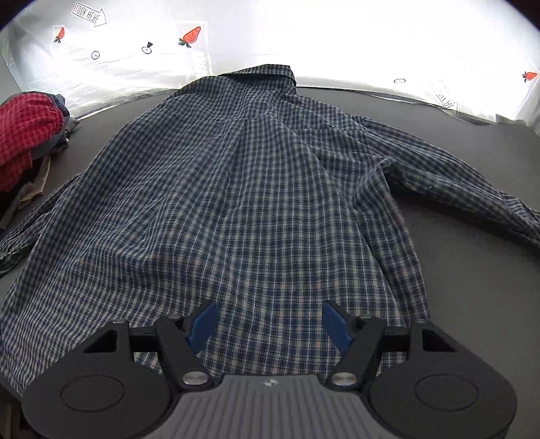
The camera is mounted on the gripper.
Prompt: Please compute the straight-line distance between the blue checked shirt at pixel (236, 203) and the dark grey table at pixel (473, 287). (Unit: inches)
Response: 12.2 in

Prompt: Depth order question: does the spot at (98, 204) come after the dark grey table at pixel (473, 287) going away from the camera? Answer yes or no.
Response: Yes

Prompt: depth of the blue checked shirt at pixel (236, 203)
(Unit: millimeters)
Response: 301 mm

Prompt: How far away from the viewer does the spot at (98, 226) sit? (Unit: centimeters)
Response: 30.8 cm

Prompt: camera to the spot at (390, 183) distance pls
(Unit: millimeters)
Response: 307 mm

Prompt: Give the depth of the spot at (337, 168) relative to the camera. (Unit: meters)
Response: 0.317 m

